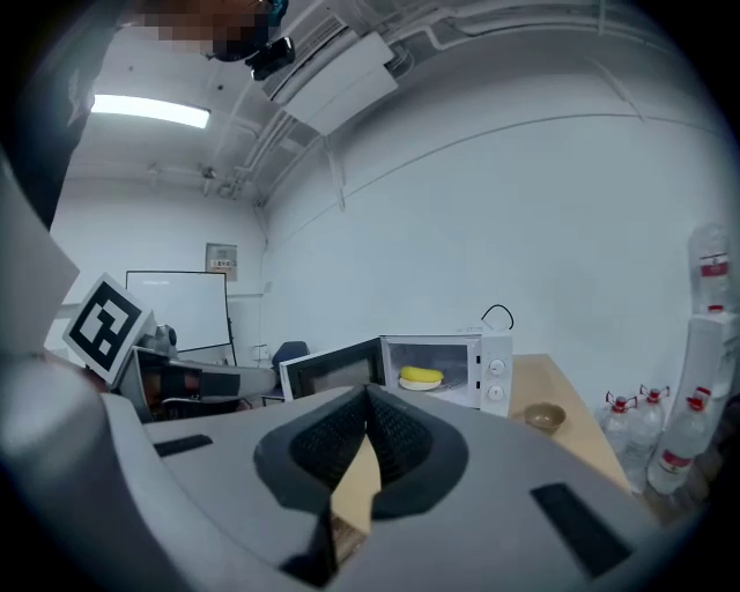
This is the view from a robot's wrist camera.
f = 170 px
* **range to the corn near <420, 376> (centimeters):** 55.5
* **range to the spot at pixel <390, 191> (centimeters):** 113.5
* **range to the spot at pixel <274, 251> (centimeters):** 215.5
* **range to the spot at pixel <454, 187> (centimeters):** 87.3
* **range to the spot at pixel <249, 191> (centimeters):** 198.4
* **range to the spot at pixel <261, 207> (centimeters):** 229.8
